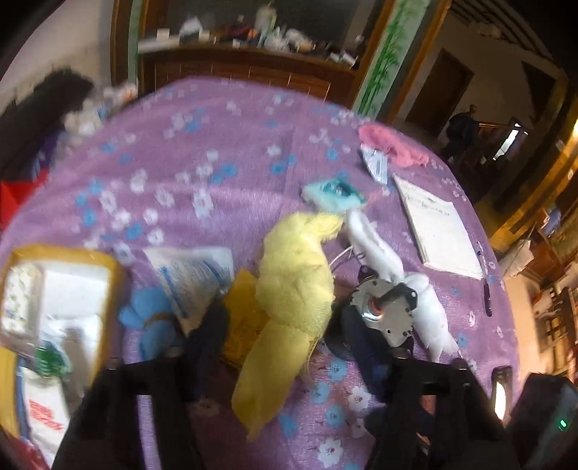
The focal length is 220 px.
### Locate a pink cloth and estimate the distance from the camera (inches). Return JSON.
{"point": [394, 145], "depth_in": 16.7}

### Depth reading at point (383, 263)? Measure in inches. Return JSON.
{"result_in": 8.0}

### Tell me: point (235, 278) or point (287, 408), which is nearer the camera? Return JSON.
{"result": "point (287, 408)"}

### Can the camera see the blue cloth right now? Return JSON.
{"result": true}

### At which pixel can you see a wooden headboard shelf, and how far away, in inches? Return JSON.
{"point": [246, 62], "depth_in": 30.6}

